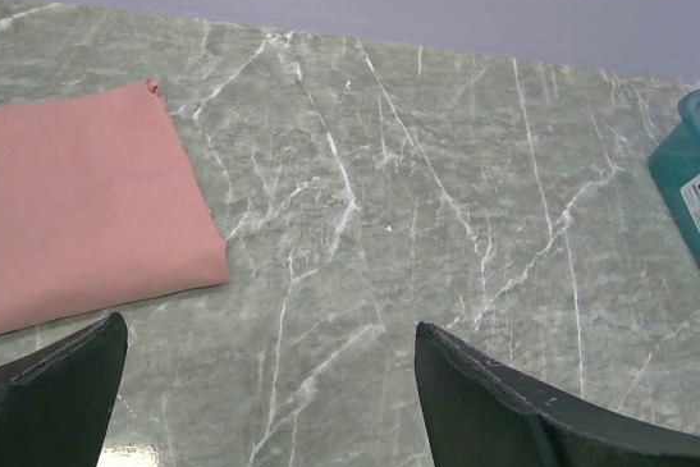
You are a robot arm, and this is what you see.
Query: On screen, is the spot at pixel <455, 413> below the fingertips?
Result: Yes.
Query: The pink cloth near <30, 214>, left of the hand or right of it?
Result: From what I can see, left.
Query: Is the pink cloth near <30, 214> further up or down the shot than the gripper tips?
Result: The pink cloth near <30, 214> is further up in the shot.
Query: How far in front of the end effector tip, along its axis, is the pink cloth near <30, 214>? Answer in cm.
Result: 19.8 centimeters ahead.
